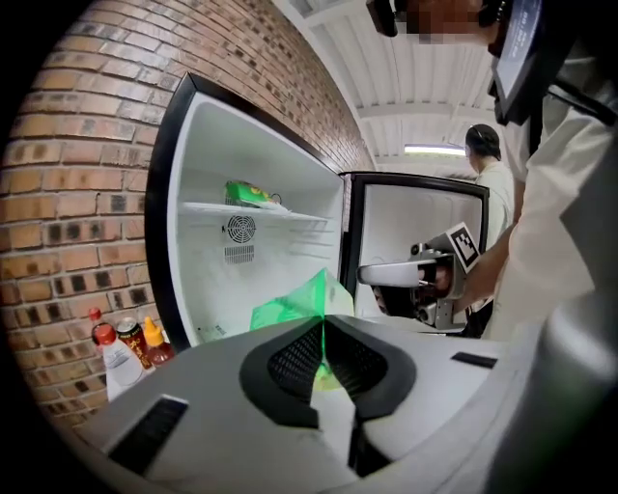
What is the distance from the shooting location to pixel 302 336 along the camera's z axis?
7.7 centimetres

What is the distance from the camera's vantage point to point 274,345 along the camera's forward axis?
0.063m

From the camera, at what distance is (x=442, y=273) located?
153 mm

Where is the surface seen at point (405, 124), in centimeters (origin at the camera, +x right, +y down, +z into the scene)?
(142.3, -195.5, 182.2)

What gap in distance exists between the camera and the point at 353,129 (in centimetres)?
153.5

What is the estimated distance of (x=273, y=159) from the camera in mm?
257

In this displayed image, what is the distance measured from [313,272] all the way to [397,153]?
3.613m

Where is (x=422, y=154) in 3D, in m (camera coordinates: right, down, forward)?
(2.232, -1.900, 2.493)

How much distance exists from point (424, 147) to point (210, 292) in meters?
2.918

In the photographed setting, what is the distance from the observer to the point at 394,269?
0.539ft

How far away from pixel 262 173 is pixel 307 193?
0.171 m

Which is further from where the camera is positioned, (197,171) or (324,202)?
(324,202)

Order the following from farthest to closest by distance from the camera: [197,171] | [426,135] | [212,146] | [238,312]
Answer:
1. [426,135]
2. [238,312]
3. [197,171]
4. [212,146]

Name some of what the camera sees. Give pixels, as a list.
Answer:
- small bottle [106,351]
- sauce bottle [155,343]
- green packet [298,304]

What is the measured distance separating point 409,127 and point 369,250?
9.300 ft

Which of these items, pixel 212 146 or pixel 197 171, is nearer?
pixel 212 146

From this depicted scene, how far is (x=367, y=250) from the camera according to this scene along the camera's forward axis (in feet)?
1.258

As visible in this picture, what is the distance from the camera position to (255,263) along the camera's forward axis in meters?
0.421
